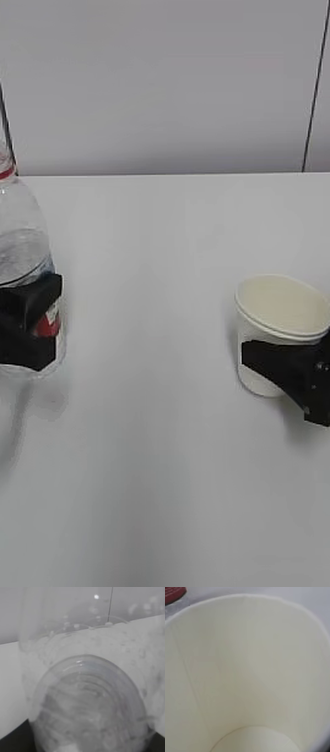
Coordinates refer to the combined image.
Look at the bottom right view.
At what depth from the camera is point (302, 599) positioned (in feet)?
0.980

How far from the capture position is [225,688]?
14.2 centimetres

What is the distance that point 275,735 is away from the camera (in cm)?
16.0

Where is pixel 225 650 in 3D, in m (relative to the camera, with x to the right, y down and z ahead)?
(-0.011, -0.010, 0.126)

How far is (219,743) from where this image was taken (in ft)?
0.531

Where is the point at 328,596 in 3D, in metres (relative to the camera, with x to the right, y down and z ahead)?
(0.094, -0.084, 0.294)

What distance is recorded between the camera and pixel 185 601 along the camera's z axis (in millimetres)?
280

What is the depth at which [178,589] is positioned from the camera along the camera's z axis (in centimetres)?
26.4

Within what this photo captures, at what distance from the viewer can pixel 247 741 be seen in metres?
0.160

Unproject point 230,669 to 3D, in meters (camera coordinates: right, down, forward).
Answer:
(-0.009, 0.000, 0.135)

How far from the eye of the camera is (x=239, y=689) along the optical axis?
5.69 inches

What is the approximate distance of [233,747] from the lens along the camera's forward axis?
159mm
